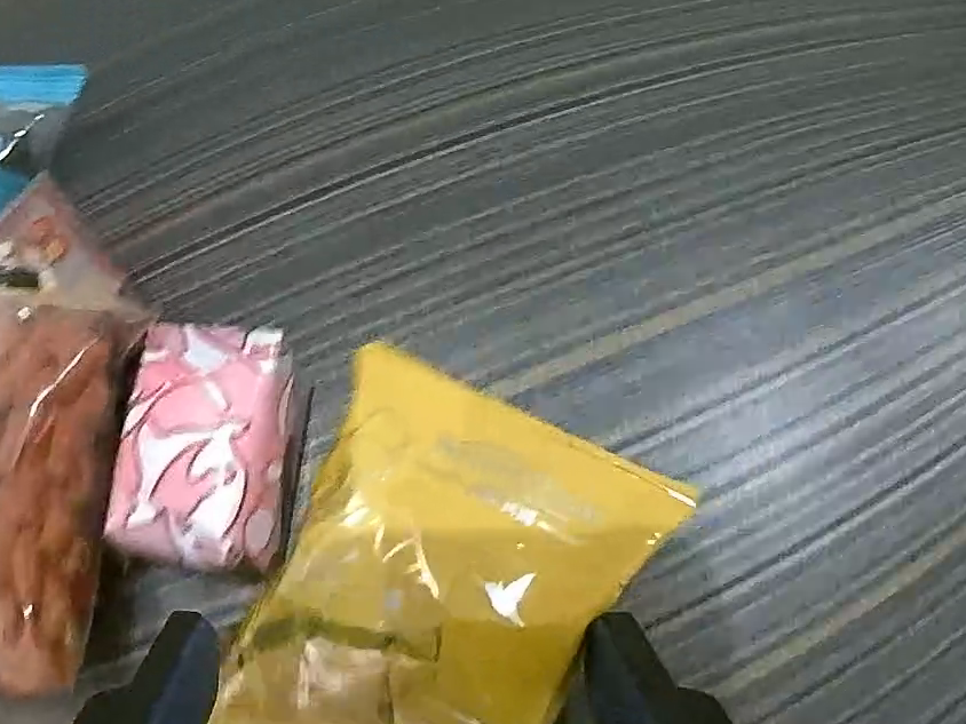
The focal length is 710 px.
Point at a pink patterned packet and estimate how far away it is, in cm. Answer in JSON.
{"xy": [203, 453], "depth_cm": 12.6}
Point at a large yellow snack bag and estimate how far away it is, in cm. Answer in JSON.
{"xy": [393, 679], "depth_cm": 10.1}
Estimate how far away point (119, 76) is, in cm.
18.1
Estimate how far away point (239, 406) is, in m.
0.129
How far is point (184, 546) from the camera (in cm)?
12.2
